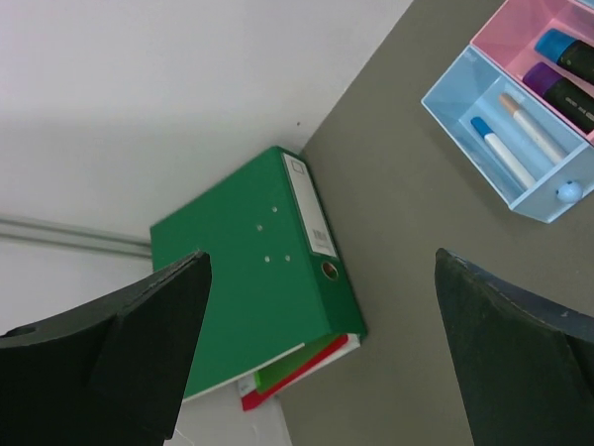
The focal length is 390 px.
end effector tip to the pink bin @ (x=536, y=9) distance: 390 mm.
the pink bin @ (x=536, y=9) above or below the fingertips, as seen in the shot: Above.
